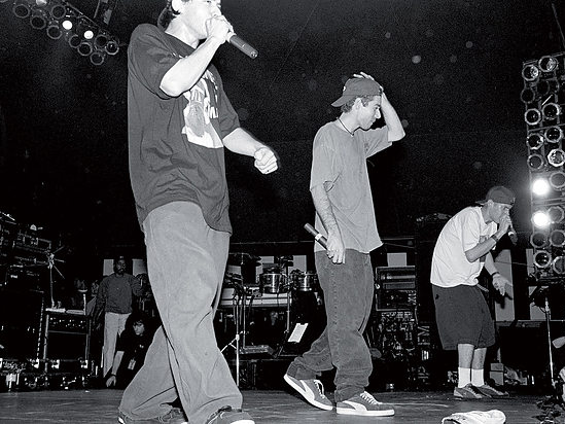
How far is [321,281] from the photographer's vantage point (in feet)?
11.7

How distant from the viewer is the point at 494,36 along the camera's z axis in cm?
841

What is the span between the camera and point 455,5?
7.95 m

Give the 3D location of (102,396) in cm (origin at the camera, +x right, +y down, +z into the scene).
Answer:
(-146, 150, 526)

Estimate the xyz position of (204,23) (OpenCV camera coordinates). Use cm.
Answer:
(-28, -68, 232)

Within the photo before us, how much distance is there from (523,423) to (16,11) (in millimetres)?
7383

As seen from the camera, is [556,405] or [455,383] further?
[455,383]

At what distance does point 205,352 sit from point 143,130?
0.79m

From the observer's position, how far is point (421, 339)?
9.00 metres

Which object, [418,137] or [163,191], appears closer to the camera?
[163,191]

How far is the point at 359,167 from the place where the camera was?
3721 millimetres

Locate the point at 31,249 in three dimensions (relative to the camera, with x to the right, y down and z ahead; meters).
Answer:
(-3.74, 0.56, 9.70)

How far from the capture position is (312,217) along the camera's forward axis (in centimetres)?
1152

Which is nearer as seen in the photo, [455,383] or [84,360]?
[455,383]

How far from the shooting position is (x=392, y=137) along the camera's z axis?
3.95 m

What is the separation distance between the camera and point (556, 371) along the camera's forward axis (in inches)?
255

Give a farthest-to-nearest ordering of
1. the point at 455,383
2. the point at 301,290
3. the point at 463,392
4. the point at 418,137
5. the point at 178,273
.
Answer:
the point at 418,137, the point at 301,290, the point at 455,383, the point at 463,392, the point at 178,273

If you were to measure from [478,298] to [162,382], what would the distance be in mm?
3162

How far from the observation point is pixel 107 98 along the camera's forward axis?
394 inches

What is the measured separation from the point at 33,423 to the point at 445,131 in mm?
9256

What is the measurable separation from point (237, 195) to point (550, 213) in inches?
244

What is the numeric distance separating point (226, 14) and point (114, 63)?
85.0 inches

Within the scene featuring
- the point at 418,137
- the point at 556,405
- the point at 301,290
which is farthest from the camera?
the point at 418,137
